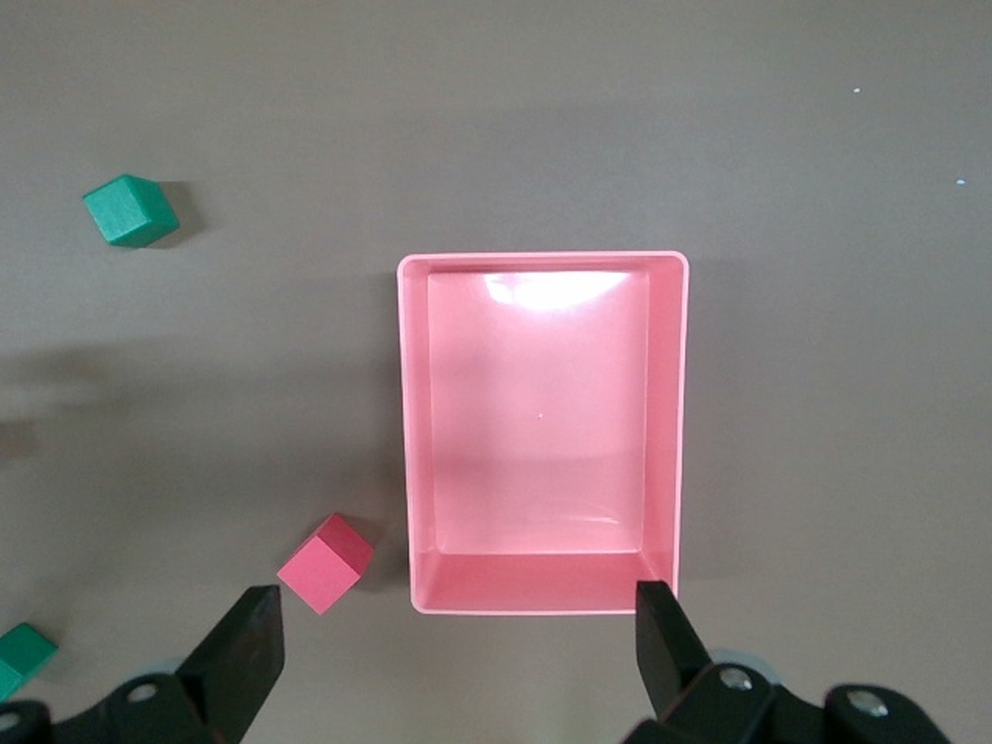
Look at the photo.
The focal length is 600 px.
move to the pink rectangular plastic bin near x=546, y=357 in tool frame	6.2 cm to the right, 2.6 cm up, 44.3 cm forward
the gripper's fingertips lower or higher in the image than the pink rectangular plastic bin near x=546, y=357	lower
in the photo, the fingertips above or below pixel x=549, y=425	below
